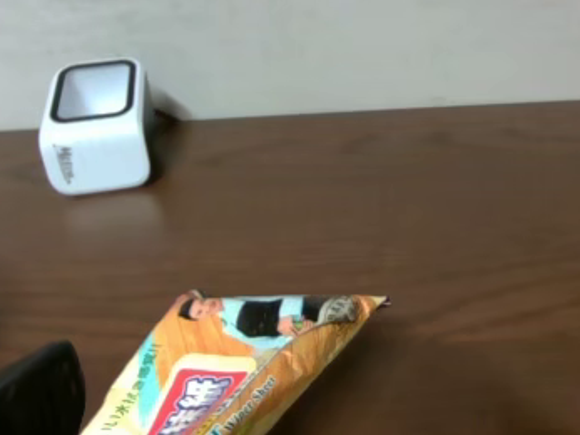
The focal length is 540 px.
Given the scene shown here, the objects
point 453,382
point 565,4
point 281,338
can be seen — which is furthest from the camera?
point 565,4

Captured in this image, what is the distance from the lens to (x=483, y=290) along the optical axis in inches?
13.25

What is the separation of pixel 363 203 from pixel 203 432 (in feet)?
0.910

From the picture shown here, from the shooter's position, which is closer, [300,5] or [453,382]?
[453,382]

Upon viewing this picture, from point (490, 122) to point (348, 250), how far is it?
25.1 cm

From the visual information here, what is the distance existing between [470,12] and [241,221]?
1.044 feet

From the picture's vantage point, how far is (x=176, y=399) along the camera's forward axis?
25.3cm

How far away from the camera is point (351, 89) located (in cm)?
58.4

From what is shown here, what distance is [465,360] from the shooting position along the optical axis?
0.292m

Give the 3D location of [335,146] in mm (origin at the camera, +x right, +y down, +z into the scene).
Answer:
(46, -70, 532)

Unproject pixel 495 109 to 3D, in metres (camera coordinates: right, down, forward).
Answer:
(0.224, -0.117, 0.564)

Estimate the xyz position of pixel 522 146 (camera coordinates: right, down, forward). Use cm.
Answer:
(22.0, -6.7, 48.9)

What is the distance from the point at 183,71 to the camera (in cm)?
59.1

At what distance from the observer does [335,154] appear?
0.518 m

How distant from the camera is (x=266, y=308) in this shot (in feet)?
0.865

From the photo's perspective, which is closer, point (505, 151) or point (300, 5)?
point (505, 151)

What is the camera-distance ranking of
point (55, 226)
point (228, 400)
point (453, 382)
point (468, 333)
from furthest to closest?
point (55, 226) > point (468, 333) > point (453, 382) > point (228, 400)

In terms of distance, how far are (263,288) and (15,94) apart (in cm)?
42.4

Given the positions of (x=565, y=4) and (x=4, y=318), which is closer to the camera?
(x=4, y=318)

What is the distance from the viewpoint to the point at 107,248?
1.414ft

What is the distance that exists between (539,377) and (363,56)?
387 mm

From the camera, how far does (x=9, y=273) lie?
420 millimetres

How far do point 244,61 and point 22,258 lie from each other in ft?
0.946
